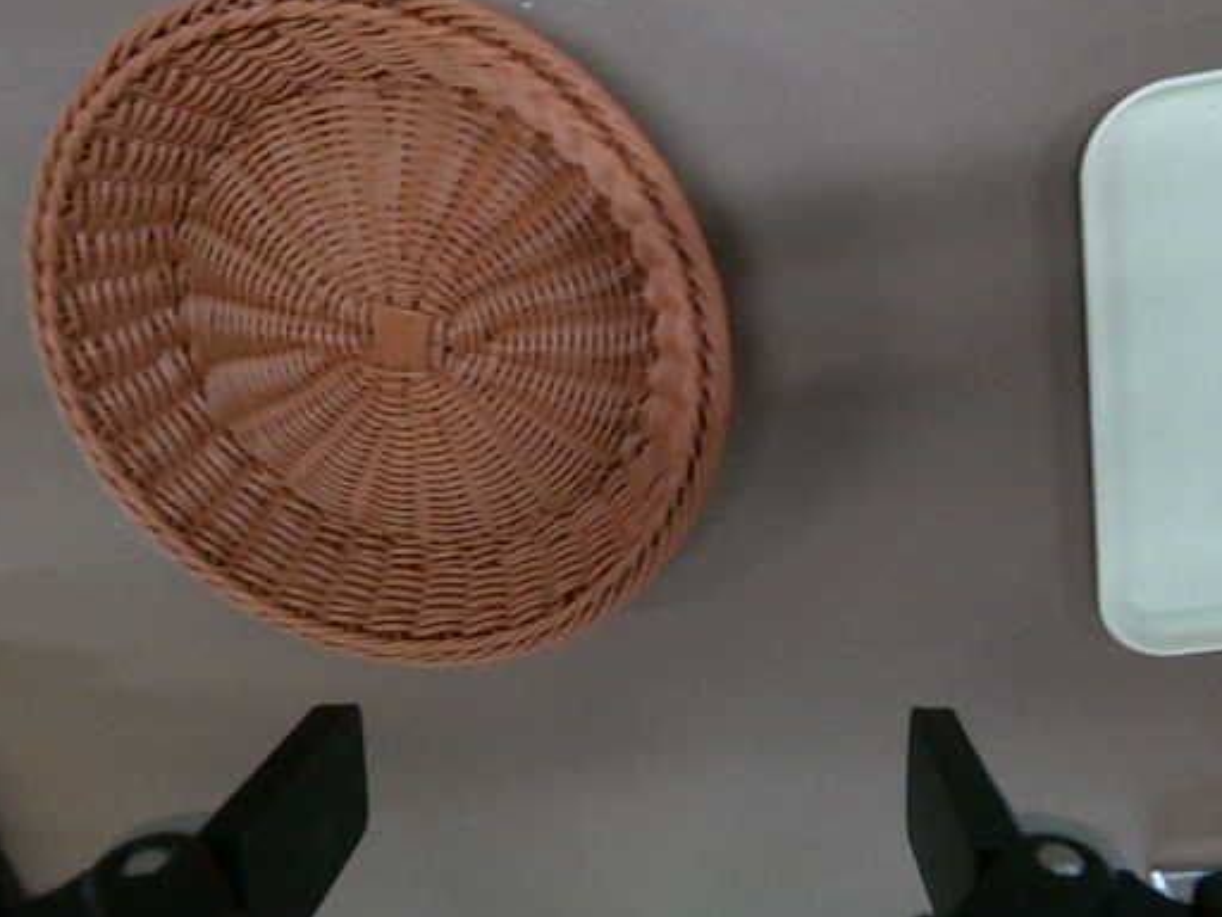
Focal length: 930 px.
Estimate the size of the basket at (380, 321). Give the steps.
Actual size ≈ 28.7 cm
Edge pixels: (114, 48), (646, 580)
Size in the image = √((646 − 114)² + (580 − 48)²) = 752 px
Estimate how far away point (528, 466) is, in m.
0.435
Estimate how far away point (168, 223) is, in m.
0.401
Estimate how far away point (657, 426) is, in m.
0.406
